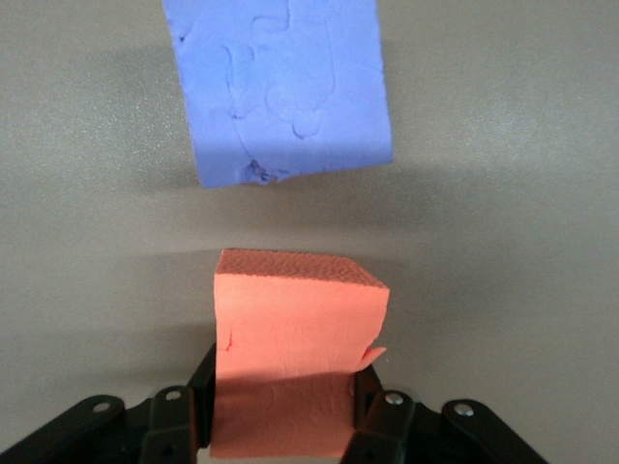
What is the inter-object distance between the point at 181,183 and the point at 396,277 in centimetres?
11.4

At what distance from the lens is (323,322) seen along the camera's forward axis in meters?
0.13

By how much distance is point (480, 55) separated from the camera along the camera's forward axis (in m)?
0.18

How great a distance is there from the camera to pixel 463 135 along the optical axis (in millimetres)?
183

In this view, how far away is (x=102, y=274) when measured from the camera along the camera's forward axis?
0.565 ft

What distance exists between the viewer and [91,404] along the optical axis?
0.11 meters

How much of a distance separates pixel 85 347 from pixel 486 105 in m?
0.23

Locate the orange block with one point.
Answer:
(295, 338)

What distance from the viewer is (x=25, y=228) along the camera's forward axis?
0.539ft

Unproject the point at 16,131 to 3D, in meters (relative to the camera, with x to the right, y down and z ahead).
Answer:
(-0.125, -0.044, 0.157)

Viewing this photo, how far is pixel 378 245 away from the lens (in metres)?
0.19

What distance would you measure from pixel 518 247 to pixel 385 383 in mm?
102

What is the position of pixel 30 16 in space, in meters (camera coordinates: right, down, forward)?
(-0.113, -0.088, 0.150)

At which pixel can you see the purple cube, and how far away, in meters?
[280, 87], 0.113 meters

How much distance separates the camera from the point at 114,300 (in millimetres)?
175

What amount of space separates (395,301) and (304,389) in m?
0.08

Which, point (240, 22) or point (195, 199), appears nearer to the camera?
point (240, 22)

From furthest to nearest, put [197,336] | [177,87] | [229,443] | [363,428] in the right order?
1. [197,336]
2. [177,87]
3. [229,443]
4. [363,428]

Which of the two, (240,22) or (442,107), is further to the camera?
(442,107)
